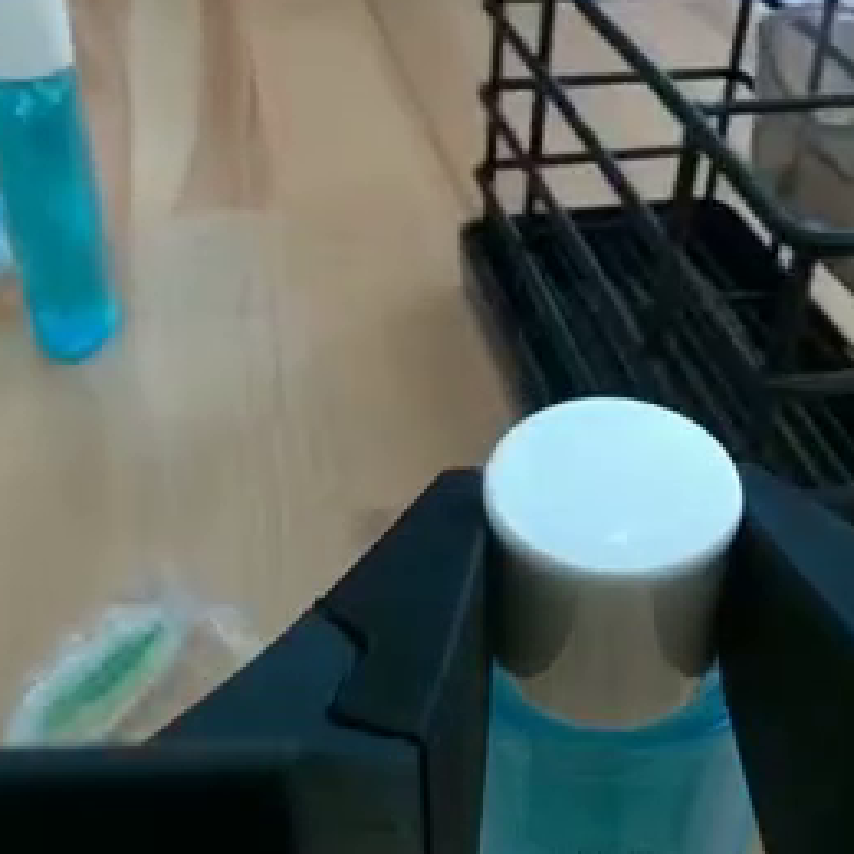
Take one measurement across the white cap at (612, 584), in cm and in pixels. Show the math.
Physical span ≈ 2.9 cm
Endpoints: (612, 399), (612, 724)
Span in the image = 724 - 399 = 325 px
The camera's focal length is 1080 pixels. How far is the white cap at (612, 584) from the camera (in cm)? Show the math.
Distance from the camera = focal length × physical span / span in the image = 1080 × 2.9 / 325 = 9.6 cm
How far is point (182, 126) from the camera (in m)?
0.36
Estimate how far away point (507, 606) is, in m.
0.09
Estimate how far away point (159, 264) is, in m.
0.30
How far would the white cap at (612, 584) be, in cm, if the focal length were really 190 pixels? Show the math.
Distance from the camera = focal length × physical span / span in the image = 190 × 2.9 / 325 = 1.7 cm
